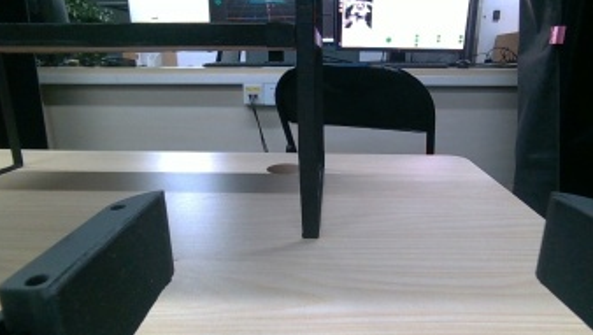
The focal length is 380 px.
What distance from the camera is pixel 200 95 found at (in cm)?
164.3

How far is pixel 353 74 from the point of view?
3.081 ft

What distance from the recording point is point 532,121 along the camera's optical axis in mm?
1218

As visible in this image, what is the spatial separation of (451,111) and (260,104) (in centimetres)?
79.5

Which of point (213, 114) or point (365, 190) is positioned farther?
point (213, 114)

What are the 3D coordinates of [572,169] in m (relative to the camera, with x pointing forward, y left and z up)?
(1.216, -0.923, -0.005)

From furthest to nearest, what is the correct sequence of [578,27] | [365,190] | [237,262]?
[578,27] > [365,190] > [237,262]

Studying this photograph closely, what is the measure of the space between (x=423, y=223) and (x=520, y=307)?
122 millimetres

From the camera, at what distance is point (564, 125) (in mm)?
1189

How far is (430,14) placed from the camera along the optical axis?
173.5 cm

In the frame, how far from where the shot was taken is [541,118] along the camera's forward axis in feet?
3.928

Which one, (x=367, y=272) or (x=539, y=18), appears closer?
(x=367, y=272)

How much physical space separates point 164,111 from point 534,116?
4.650 ft

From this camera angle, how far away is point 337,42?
6.133 feet

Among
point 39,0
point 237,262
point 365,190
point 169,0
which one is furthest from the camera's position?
point 169,0

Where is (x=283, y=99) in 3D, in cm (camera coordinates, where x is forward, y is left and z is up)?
(105.8, 3.4, 18.7)

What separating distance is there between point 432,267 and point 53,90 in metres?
1.836

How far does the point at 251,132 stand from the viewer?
1.684 metres

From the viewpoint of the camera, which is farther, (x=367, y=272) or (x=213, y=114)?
(x=213, y=114)

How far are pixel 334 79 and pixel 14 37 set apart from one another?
29.45 inches

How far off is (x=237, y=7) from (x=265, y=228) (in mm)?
1777

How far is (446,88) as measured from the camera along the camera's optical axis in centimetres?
150.7

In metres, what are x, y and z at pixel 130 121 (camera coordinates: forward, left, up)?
(1.680, 0.706, 0.194)
